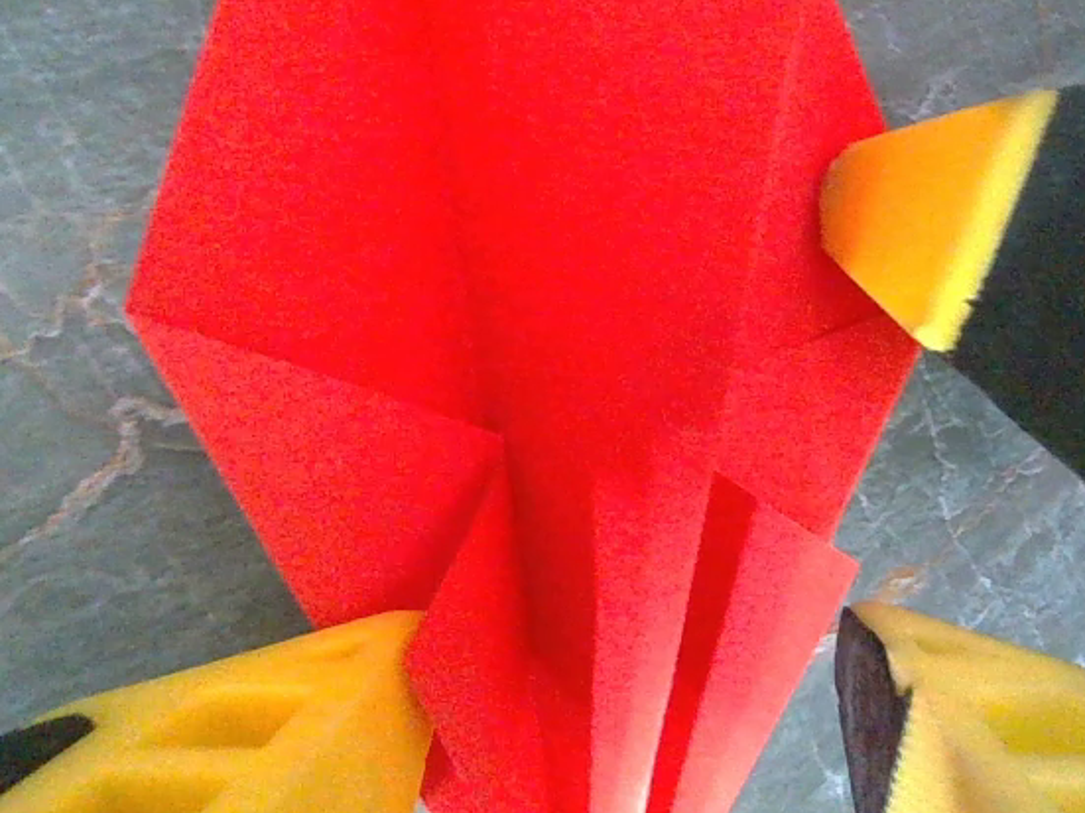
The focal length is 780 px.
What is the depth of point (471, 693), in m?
0.099
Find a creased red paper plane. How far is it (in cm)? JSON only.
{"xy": [497, 317], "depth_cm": 11.0}
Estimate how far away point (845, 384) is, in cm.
13.2
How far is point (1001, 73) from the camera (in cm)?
16.0
